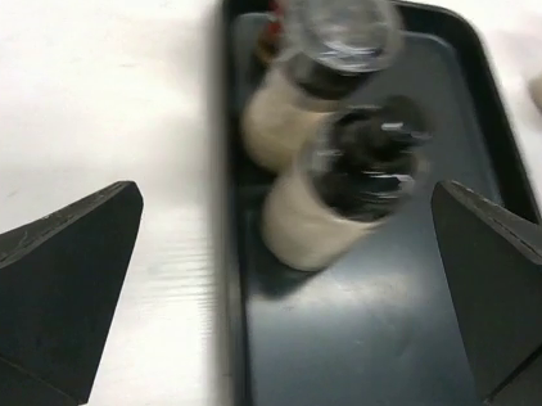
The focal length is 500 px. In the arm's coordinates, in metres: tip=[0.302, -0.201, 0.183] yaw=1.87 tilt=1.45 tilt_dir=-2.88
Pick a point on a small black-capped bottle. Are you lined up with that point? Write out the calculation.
Small black-capped bottle: at (356, 172)
Where the gripper would land if it went straight down: (193, 319)
Gap right in the picture ≈ 0.054 m
Gap up in the picture ≈ 0.048 m
Picture right, in the arm's axes = (cos(yaw), sin(yaw)) = (cos(1.87), sin(1.87)) = (-0.295, 0.956)
Picture up, in the arm's axes = (-sin(yaw), cos(yaw)) = (-0.956, -0.295)
Move = gap right · picture right + gap up · picture up = 0.054 · (-0.295, 0.956) + 0.048 · (-0.956, -0.295) = (-0.062, 0.037) m
Target = tip + move = (0.302, -0.201) + (-0.062, 0.037) = (0.240, -0.164) m
Length of the move = √((-0.062)² + 0.037²) = 0.072 m
Lined up (within 0.02 m)? 0.072 ≥ 0.02, so no
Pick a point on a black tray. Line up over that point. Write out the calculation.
Black tray: at (348, 350)
Where the gripper would land if it went straight down: (193, 319)
Gap right in the picture ≈ 0.096 m
Gap up in the picture ≈ -0.012 m
Picture right, in the arm's axes = (cos(yaw), sin(yaw)) = (cos(1.87), sin(1.87)) = (-0.295, 0.956)
Picture up, in the arm's axes = (-sin(yaw), cos(yaw)) = (-0.956, -0.295)
Move = gap right · picture right + gap up · picture up = 0.096 · (-0.295, 0.956) + (-0.012) · (-0.956, -0.295) = (-0.017, 0.095) m
Target = tip + move = (0.302, -0.201) + (-0.017, 0.095) = (0.285, -0.106) m
Length of the move = √((-0.017)² + 0.095²) = 0.097 m
Lined up already (within 0.02 m)? 0.097 ≥ 0.02, so no
